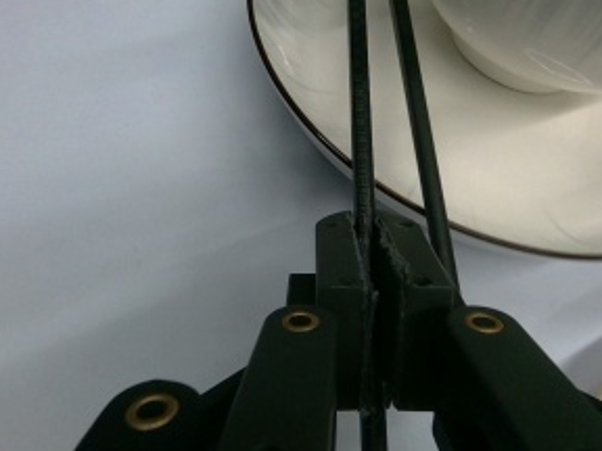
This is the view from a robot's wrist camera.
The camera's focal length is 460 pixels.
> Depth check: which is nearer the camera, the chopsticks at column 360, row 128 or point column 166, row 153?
The closer one is the chopsticks at column 360, row 128.
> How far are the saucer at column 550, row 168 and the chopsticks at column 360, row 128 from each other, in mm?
86 millimetres or so.
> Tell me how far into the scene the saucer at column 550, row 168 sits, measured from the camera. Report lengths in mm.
Somewhere near 154 millimetres.
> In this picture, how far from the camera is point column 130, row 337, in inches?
5.0 inches, roughly.
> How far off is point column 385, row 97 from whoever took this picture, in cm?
It's 16.2 centimetres away.
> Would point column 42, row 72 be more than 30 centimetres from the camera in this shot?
No.
